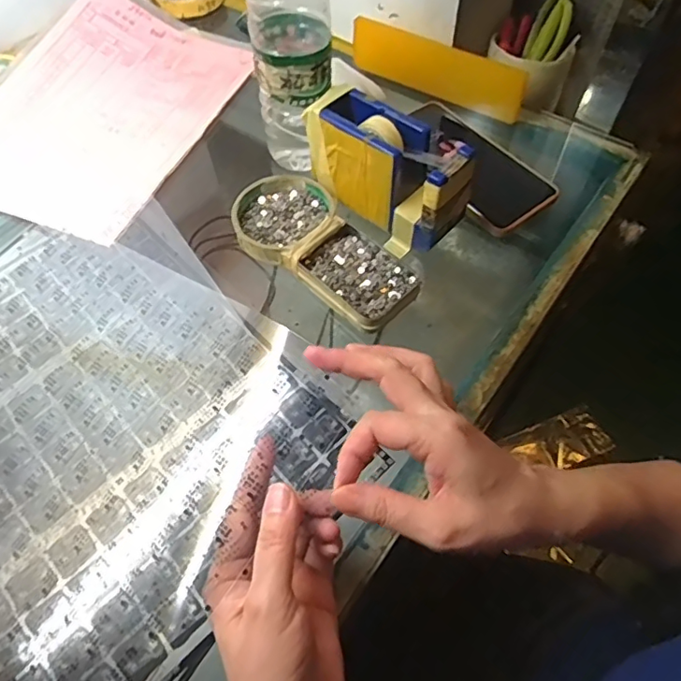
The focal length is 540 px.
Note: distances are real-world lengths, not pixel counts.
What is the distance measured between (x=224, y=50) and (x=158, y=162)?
0.186 metres

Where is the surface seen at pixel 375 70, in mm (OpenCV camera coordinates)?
(38, -291, 586)

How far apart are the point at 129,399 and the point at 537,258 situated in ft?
1.657

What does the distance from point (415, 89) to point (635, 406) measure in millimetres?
1018

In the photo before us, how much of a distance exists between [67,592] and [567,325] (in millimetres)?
1098

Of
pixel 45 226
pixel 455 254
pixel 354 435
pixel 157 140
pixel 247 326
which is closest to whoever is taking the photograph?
pixel 354 435

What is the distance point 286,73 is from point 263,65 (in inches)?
0.78

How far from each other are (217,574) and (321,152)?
32.7 cm

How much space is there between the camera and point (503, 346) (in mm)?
407

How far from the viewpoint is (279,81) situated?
42.8cm

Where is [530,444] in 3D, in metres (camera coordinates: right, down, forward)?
(0.415, 0.227, 1.185)

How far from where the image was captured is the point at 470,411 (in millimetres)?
384

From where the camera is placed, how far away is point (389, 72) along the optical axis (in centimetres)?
58.0

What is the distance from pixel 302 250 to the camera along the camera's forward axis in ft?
1.413

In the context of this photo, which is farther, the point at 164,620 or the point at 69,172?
the point at 69,172

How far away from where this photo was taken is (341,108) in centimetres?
44.0

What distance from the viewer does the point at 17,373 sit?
0.402 meters

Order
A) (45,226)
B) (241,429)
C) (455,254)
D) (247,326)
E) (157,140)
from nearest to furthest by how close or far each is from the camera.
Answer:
1. (241,429)
2. (247,326)
3. (45,226)
4. (157,140)
5. (455,254)

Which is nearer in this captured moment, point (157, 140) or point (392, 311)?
point (392, 311)

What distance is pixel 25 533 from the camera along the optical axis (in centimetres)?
33.9

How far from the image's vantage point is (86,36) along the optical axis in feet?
1.978

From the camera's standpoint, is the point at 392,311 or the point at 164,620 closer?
the point at 164,620

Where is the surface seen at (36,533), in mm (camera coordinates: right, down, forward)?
(-189, 120, 339)
